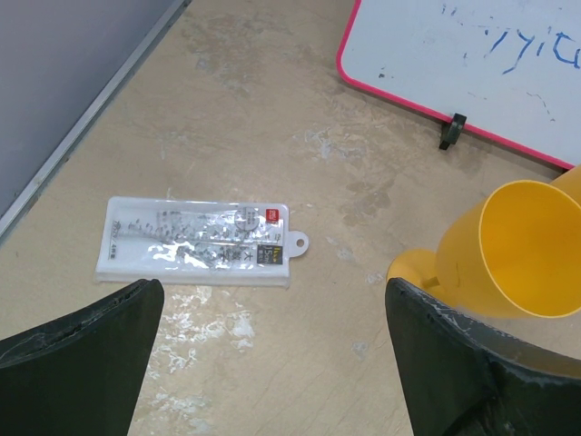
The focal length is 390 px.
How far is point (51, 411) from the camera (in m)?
0.08
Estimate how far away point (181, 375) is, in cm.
33.8
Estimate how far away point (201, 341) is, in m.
0.35
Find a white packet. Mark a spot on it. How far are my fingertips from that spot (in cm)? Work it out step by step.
Where the fingertips would meet: at (272, 287), depth ~ 14.8 cm
White packet: at (183, 242), depth ~ 36.9 cm
Ahead = object depth - fingertip depth = 36.9 - 14.8 = 22.1 cm
Right of the fingertips ~ -9.6 cm
Down from the fingertips ~ -0.5 cm
Straight-line distance = sqrt(ahead**2 + right**2 + down**2) = sqrt(22.1**2 + (-9.6)**2 + (-0.5)**2) = 24.1 cm
